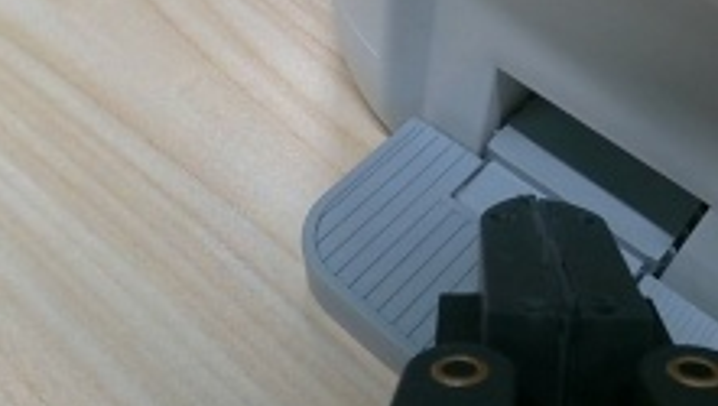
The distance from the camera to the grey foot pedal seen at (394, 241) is 12 cm.
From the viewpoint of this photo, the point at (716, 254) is 10 cm away.
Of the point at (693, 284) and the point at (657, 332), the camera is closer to the point at (657, 332).
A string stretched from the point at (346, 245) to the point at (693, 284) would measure 6 cm.
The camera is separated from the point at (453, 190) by 12 cm.
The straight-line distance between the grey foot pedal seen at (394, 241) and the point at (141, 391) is 5 cm.
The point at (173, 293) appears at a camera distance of 13 cm.
